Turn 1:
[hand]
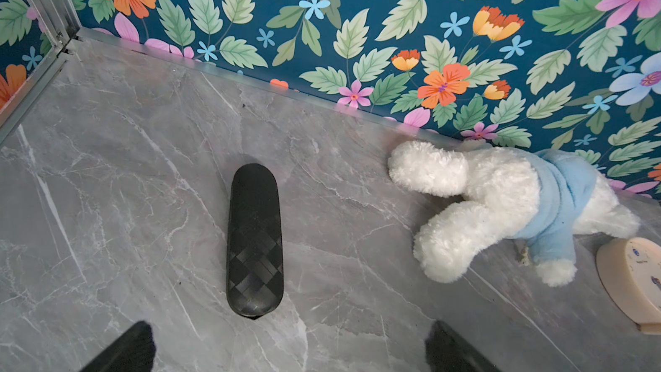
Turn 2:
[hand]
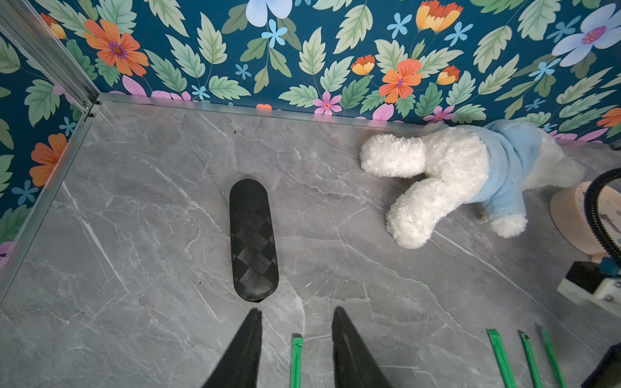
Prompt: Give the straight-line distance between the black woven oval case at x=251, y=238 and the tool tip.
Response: 21.1 centimetres

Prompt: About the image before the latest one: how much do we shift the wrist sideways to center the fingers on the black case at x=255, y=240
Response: left: 4.4 centimetres

